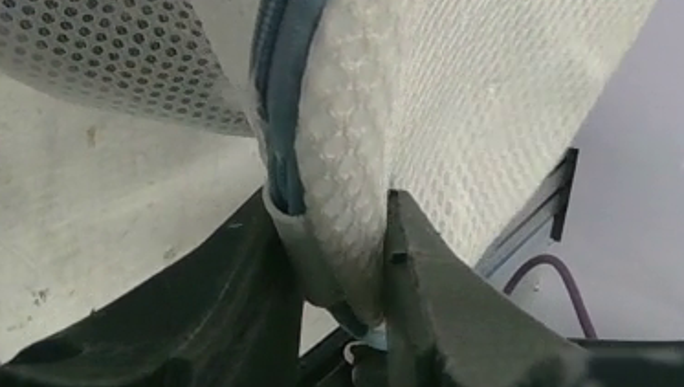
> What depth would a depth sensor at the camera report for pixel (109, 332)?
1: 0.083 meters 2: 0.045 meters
1: 0.083 meters
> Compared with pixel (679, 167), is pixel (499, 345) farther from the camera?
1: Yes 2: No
2: No
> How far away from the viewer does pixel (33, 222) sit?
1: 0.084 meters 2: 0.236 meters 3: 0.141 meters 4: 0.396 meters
2: 0.236 meters
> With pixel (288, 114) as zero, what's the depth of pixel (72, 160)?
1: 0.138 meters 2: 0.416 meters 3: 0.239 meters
1: 0.138 meters
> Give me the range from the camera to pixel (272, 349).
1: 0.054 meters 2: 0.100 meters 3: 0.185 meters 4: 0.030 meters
2: 0.100 meters
